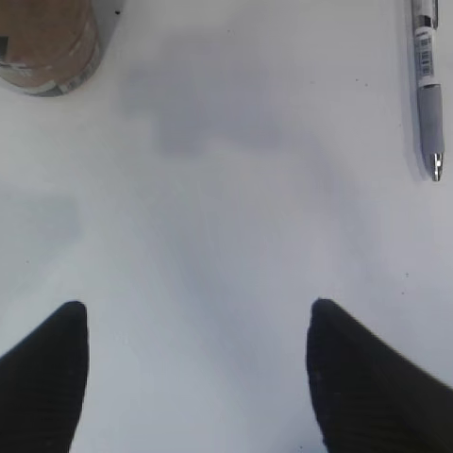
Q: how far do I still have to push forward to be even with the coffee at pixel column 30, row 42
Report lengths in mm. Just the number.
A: 90
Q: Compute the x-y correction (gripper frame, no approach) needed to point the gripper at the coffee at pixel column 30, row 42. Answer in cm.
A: left 6.4, up 6.9
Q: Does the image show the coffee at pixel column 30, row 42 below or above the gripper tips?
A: above
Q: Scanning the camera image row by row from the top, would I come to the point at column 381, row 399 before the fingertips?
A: no
